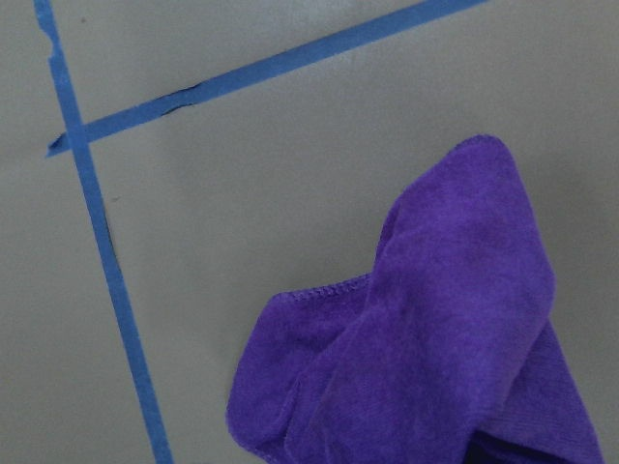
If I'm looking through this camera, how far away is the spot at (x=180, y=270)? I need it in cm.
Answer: 22.6cm
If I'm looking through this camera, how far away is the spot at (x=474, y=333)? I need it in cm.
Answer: 13.1cm
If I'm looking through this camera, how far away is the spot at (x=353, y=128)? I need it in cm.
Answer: 21.2cm
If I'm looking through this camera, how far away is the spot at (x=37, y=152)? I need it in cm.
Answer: 23.7cm
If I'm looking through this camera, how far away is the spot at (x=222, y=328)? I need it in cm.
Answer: 22.3cm
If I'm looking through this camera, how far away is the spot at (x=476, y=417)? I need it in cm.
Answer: 12.1cm
